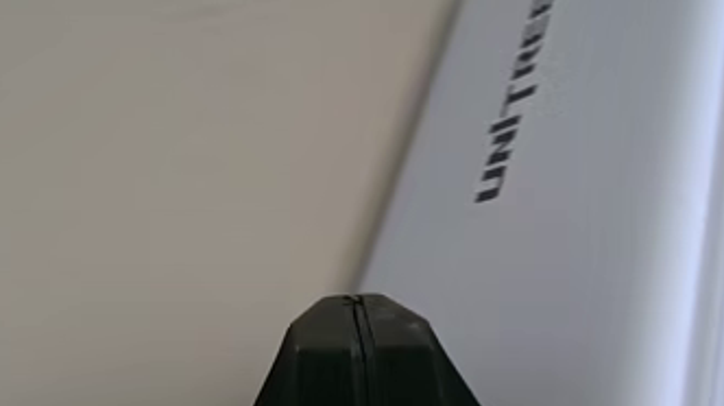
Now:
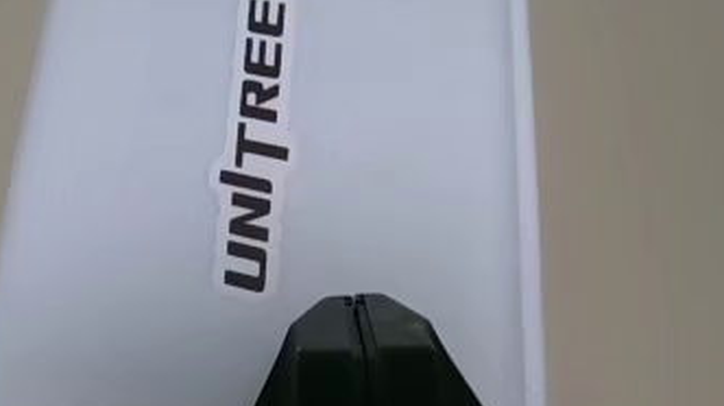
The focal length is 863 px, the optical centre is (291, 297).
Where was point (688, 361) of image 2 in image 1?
out of view
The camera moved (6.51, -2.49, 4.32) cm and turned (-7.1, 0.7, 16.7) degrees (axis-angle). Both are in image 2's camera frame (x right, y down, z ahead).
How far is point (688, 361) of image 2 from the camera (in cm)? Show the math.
In image 1: out of view, so can't triangulate
Estimated depth ~ 13.8 cm
